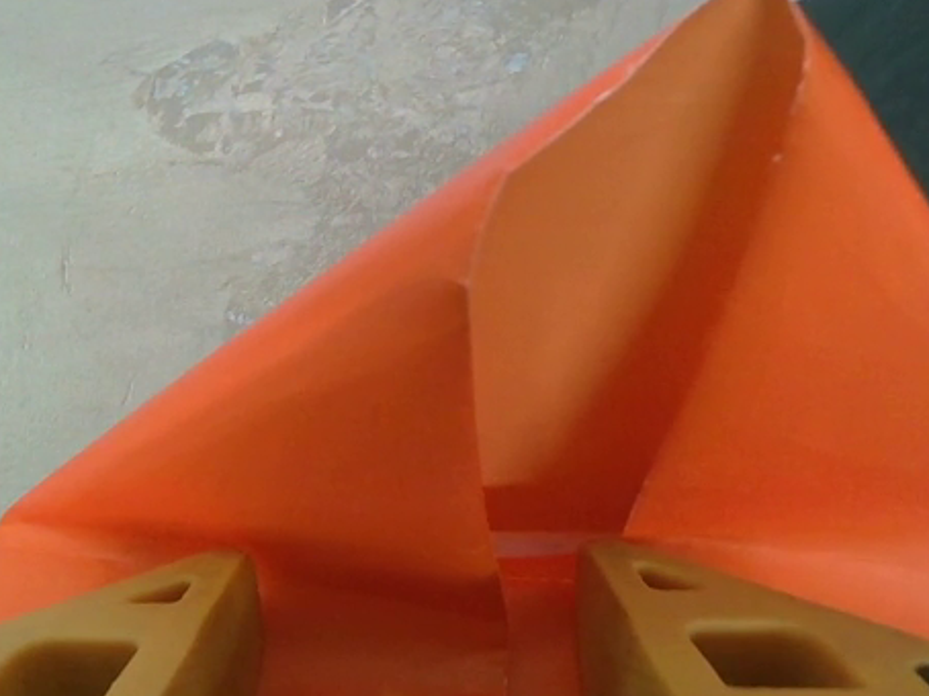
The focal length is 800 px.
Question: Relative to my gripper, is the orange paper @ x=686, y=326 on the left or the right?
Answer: right

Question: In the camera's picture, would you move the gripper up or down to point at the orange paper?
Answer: up

